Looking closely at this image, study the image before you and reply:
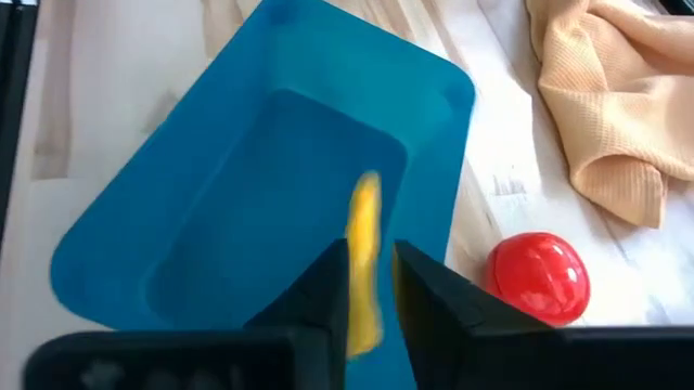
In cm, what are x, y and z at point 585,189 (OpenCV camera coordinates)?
(19.0, -0.4, 27.7)

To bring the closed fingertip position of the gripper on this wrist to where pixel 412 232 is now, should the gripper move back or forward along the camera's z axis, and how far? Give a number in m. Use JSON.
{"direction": "forward", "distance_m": 0.089}

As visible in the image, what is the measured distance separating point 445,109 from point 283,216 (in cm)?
11.7

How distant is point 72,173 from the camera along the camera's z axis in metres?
0.186

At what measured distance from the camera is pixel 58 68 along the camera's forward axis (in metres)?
0.210

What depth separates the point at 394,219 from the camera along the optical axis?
0.225 metres

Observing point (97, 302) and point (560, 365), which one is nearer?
point (560, 365)

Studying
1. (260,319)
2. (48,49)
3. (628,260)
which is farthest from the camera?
(628,260)

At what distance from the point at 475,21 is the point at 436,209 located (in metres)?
0.270

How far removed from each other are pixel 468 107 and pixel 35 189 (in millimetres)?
231

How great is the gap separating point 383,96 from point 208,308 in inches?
6.44

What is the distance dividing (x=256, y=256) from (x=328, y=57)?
129 millimetres

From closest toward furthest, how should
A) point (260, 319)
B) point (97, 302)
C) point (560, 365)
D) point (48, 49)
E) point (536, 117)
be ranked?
point (560, 365), point (260, 319), point (97, 302), point (48, 49), point (536, 117)

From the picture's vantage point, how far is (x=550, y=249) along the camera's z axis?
19.2cm

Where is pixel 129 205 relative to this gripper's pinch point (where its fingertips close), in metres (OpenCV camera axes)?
(-0.091, -0.014, 0.022)

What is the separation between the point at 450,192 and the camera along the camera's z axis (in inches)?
6.71

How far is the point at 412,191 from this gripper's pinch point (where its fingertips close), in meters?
0.126

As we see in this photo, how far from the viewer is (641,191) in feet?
0.874

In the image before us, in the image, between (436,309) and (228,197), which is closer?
(436,309)

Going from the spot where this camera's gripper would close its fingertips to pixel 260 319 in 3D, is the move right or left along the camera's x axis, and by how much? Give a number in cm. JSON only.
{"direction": "left", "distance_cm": 2.5}

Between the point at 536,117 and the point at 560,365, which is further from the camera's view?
the point at 536,117

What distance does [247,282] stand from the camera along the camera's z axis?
0.611 feet

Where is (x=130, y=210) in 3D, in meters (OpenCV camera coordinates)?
(-0.083, 0.006, 0.136)

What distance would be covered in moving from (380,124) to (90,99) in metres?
0.181

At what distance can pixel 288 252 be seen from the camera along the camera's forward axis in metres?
0.199

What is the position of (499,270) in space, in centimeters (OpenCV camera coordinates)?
(8.7, 4.2, 19.7)

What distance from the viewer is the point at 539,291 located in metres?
0.187
